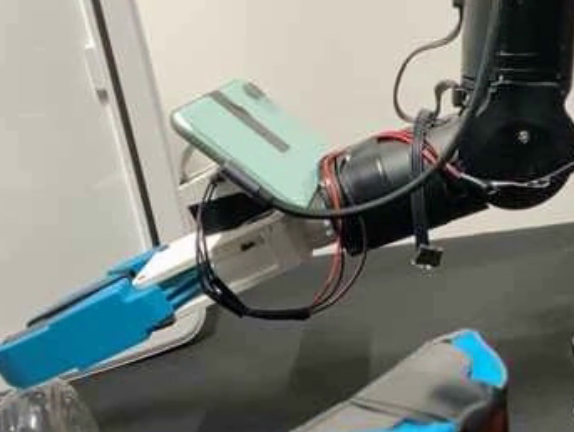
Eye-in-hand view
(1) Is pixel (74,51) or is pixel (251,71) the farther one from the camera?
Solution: Pixel (251,71) sits farther back.
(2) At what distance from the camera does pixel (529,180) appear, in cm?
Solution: The depth is 39.1 cm.
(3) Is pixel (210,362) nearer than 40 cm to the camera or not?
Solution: no
